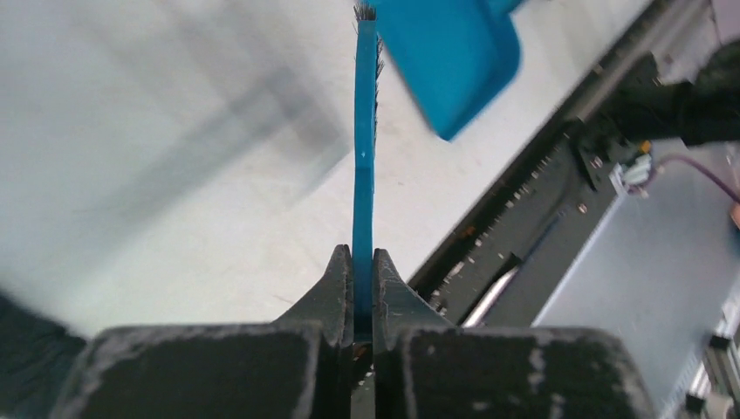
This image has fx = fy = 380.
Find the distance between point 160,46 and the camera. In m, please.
That's 0.212 m.
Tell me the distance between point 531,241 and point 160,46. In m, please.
It comes to 0.353 m.
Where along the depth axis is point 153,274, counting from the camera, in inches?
Point 153,274 sits about 8.5 in away.
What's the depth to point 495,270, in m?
It's roughly 0.357 m from the lens.
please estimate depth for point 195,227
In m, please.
Looks like 0.226 m.
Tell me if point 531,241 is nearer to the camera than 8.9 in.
nope
